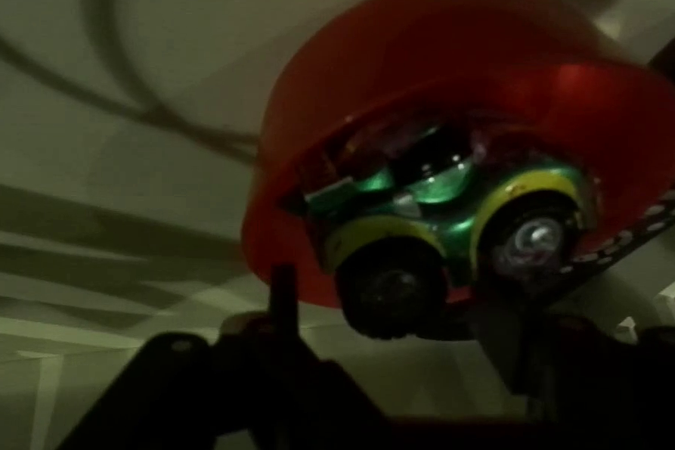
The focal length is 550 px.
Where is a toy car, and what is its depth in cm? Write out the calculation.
Location: (442, 204)
Edge pixels: (317, 258), (561, 157)
Apparent span = √((561 - 317)² + (258 - 157)²) = 264 px
True span ≈ 6.8 cm
Distance from the camera = focal length · true span / apparent span = 550 · 6.8 / 264 = 14.2 cm
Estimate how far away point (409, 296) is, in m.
0.14
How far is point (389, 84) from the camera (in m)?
0.11
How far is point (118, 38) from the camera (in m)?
0.14
